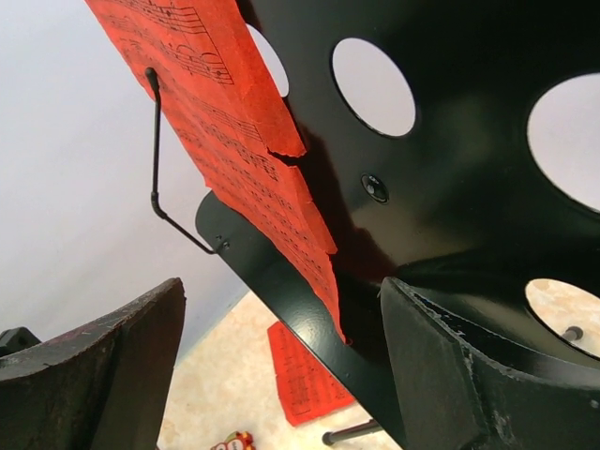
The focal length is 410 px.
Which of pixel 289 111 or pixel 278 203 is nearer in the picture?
pixel 289 111

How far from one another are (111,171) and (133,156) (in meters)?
0.045

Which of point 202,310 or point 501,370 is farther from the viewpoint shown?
point 202,310

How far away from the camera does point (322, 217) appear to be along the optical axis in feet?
0.520

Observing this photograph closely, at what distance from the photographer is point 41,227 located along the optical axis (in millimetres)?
640

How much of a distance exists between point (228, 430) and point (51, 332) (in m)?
0.357

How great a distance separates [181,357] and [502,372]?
877mm

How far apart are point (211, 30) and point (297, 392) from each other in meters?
0.664

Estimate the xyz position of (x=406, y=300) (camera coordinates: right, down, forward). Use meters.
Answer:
(0.031, 0.022, 0.119)

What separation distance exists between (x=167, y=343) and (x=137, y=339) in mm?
25

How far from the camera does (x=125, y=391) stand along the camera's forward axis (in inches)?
3.62

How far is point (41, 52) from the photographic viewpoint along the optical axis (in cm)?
56.7

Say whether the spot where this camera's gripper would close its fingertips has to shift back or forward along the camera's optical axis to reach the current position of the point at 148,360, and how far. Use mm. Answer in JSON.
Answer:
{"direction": "back", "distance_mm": 42}

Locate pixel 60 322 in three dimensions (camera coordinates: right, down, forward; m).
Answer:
(-0.426, 0.173, 0.709)

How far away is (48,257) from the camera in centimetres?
66.0

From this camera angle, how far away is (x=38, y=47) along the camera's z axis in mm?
563

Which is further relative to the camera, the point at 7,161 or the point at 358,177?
the point at 7,161

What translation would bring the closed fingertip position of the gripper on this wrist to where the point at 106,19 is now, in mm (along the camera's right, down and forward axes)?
(-105, -140, 81)

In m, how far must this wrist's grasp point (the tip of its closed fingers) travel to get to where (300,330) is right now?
0.090

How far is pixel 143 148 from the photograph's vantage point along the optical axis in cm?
70.3

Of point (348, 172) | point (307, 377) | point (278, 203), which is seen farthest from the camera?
point (307, 377)

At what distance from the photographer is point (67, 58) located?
1.933ft

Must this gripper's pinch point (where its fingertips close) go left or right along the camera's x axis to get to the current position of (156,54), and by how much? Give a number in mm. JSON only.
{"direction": "left", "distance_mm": 61}

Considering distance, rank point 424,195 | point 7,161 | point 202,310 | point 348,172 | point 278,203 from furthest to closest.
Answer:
point 202,310 → point 7,161 → point 278,203 → point 348,172 → point 424,195

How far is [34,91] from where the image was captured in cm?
57.5

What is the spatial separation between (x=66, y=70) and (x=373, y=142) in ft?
2.111

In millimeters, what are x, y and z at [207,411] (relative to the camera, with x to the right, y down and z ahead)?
(-168, 339, 731)
